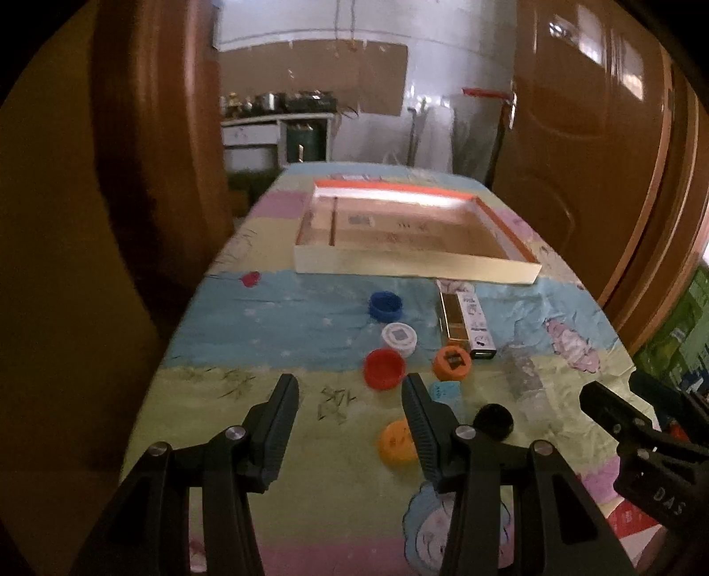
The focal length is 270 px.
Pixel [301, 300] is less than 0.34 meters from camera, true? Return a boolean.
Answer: true
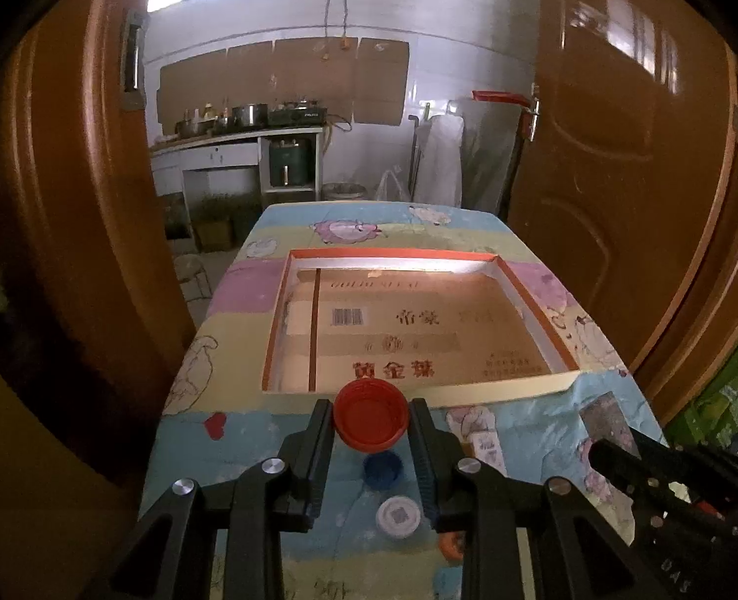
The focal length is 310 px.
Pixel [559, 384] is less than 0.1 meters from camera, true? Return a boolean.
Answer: false
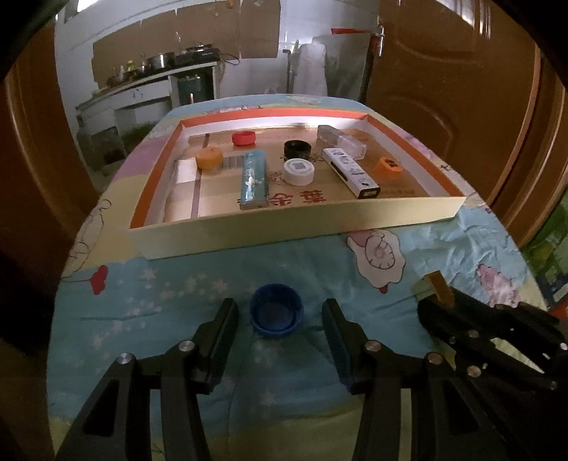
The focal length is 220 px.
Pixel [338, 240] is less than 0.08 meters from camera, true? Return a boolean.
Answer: false
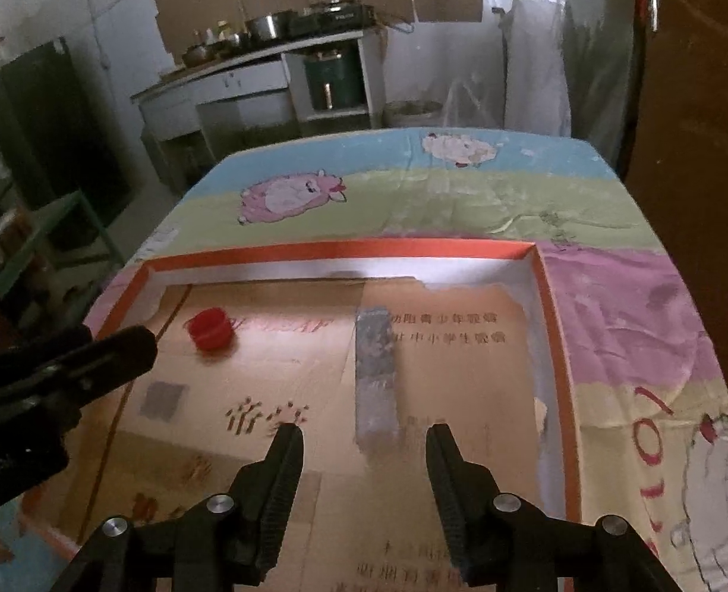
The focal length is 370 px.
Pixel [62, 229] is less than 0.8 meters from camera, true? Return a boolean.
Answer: false
